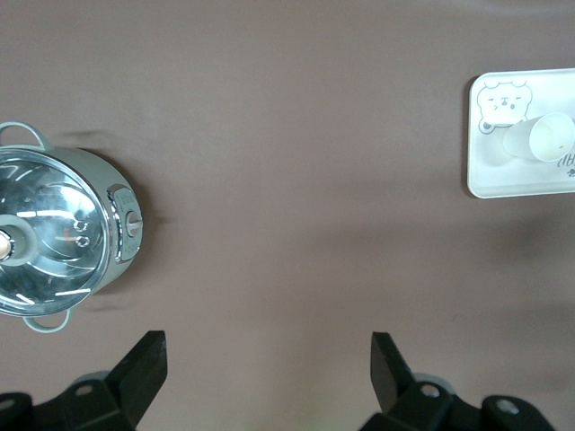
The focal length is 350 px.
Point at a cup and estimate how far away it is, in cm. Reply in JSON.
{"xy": [548, 136], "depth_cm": 57.5}
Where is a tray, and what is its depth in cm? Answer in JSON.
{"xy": [503, 179], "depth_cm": 64.7}
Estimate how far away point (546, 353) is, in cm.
71.9
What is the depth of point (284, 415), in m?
0.710
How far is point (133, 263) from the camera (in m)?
0.639
